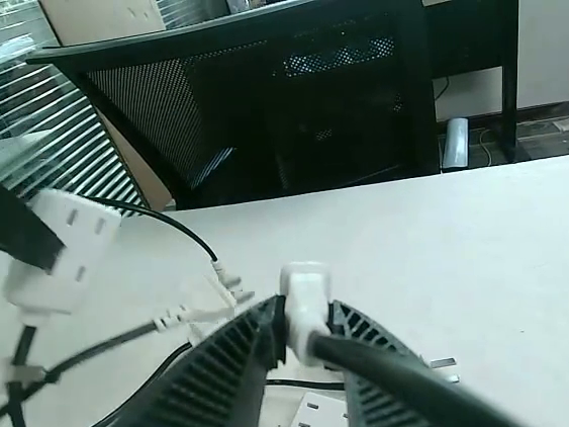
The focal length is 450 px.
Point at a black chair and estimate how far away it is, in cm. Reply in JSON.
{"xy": [294, 102], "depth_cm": 59.3}
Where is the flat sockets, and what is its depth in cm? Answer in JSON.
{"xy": [320, 419], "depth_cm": 25.2}
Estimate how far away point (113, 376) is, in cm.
33.4
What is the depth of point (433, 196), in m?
0.45
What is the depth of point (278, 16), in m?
0.48
